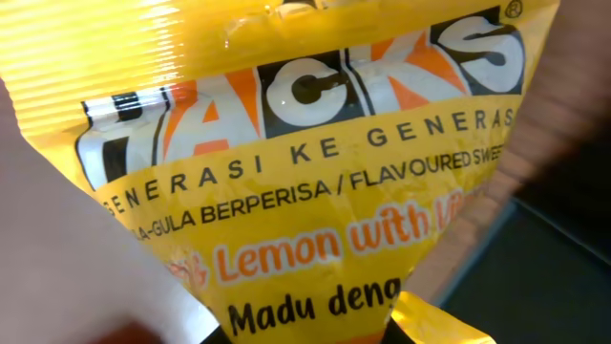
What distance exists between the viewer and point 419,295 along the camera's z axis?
0.17m

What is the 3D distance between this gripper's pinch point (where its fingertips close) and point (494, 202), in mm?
107

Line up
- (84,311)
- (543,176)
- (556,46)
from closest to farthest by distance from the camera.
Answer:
(556,46) → (543,176) → (84,311)

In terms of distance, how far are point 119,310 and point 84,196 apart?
70mm

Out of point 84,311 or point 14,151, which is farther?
point 84,311

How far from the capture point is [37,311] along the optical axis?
0.17 meters

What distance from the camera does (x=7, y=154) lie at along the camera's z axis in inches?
5.15

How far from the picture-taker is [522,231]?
0.15 m

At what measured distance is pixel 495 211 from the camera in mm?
150

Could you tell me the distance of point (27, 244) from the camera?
0.15 metres

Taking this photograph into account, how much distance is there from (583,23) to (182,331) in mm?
238

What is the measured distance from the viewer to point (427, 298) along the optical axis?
171 mm

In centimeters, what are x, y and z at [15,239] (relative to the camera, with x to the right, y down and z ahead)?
(-14.1, 3.2, 14.8)

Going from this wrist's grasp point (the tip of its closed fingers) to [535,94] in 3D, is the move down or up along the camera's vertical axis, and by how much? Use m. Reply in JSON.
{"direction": "up", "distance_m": 0.067}

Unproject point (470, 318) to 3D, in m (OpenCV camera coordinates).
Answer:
(0.091, 0.082, 0.172)

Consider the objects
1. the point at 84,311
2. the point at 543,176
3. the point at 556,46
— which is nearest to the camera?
the point at 556,46

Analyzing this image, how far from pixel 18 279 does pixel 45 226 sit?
0.04m

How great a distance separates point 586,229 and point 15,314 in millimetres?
301

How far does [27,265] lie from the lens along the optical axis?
15.4 centimetres

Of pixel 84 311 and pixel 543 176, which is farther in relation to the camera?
pixel 84 311

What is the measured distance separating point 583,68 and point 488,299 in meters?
0.12

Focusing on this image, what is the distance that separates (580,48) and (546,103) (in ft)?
0.07

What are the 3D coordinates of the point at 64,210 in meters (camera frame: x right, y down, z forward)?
(-0.113, 0.018, 0.143)

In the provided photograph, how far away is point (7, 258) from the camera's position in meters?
0.15

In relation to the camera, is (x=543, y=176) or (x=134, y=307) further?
(x=134, y=307)

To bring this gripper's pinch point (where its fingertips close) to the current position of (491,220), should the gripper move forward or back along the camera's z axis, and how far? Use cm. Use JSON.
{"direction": "forward", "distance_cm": 5.7}

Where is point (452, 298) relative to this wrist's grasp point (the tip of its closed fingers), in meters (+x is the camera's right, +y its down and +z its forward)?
(0.081, 0.036, 0.074)
